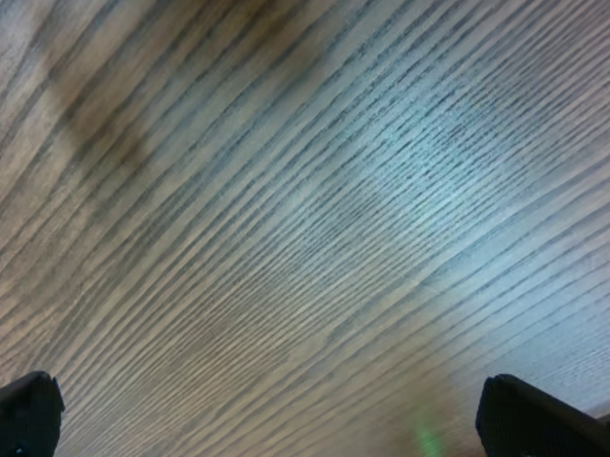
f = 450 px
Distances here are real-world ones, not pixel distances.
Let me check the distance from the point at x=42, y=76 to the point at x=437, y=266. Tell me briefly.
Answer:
Around 150 mm.
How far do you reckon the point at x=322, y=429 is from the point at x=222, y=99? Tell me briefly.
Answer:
That's roughly 200 mm.
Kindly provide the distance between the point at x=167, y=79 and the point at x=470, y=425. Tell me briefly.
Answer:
The distance is about 256 mm.
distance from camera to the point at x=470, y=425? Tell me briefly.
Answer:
It's 271 mm away.
